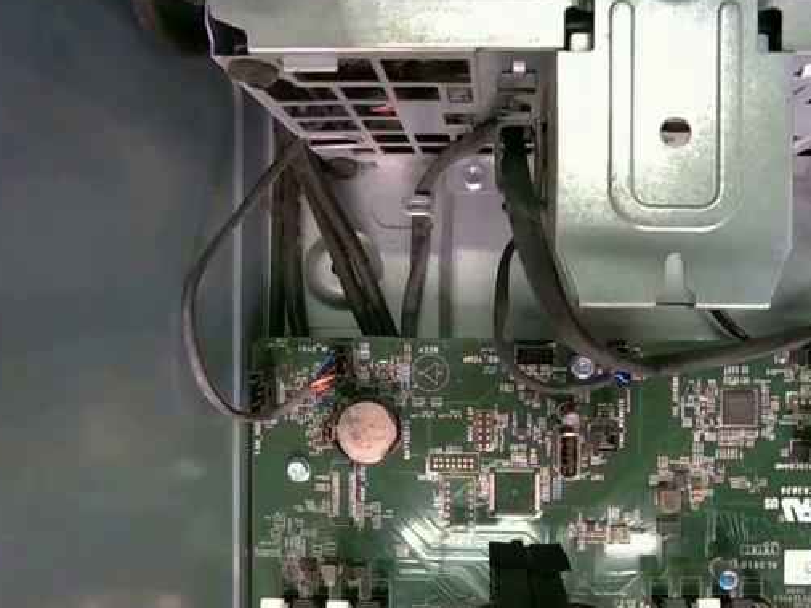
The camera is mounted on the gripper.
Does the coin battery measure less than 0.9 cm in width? No
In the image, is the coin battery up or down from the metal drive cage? down
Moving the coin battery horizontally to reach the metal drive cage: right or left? right
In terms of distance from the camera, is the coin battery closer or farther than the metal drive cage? farther
